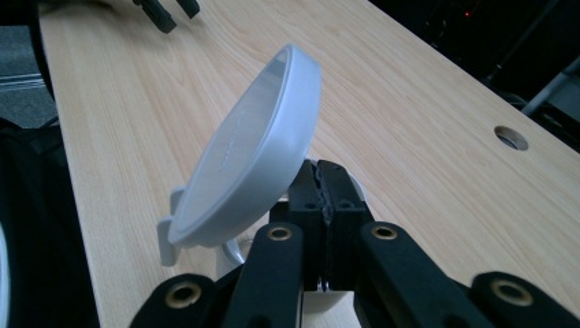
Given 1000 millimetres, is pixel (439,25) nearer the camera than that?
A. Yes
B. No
B
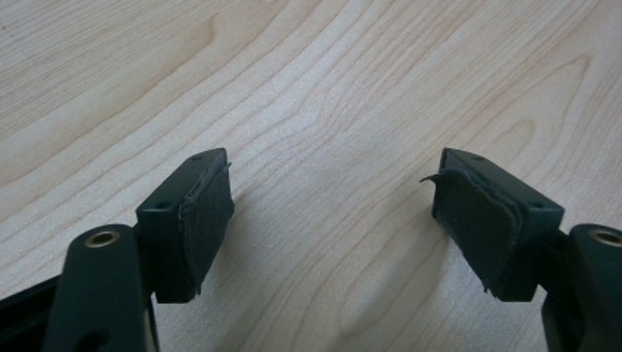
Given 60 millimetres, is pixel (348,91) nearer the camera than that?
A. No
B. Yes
A
